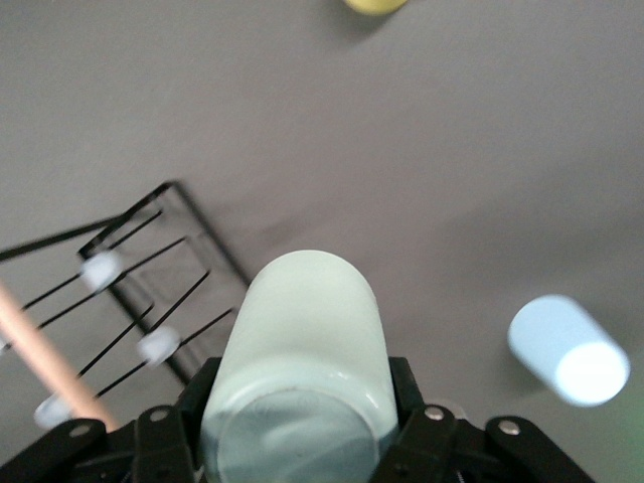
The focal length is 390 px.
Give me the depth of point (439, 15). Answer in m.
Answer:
0.338
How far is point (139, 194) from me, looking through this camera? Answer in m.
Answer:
0.392
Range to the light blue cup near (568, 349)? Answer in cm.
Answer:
31.8
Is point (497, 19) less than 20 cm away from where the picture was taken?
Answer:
no
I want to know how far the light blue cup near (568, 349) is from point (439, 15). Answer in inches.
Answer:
12.0
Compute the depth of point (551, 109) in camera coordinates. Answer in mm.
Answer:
350
